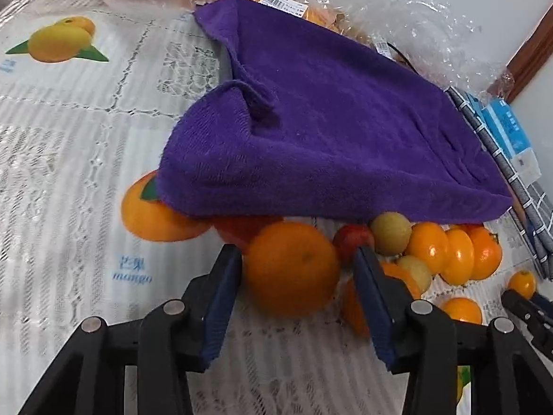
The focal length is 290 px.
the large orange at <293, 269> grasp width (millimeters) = 38
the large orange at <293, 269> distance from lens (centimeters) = 10.3
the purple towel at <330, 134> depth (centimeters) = 21.6
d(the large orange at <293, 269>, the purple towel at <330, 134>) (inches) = 5.2
